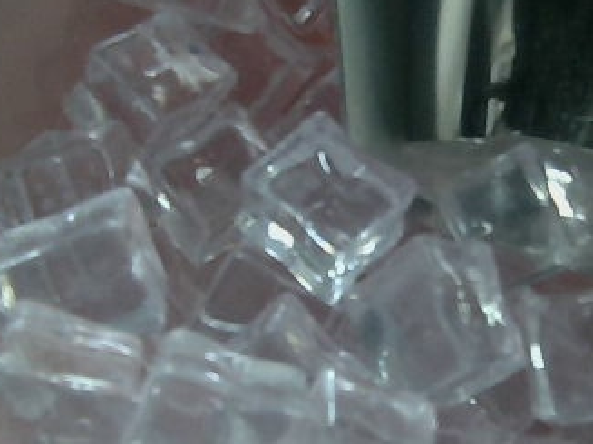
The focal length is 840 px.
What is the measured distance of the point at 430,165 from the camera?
17.4 cm

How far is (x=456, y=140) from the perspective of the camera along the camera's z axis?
169 mm

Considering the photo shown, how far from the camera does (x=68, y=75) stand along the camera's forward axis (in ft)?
0.633

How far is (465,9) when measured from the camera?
0.152 m

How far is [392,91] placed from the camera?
0.543 ft

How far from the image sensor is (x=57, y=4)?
0.186 m
